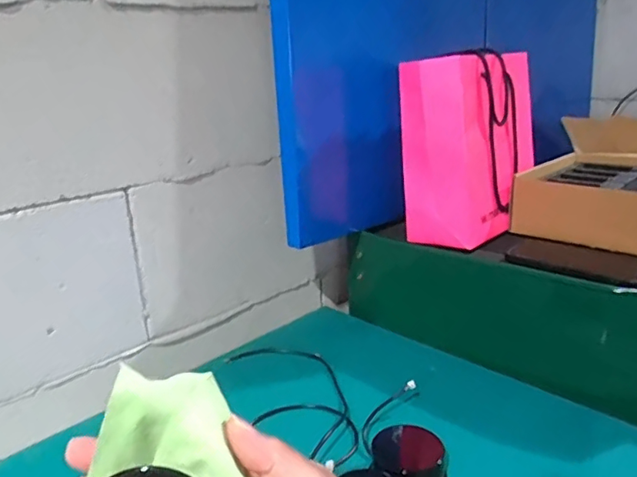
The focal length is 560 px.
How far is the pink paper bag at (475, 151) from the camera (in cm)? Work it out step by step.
Opposite edges: (468, 53), (468, 251)
Actual size ≈ 29.2 cm
Apparent size = 251 - 53 = 198 px
Distance = focal length × actual size / apparent size = 560 × 29.2 / 198 = 82.6 cm
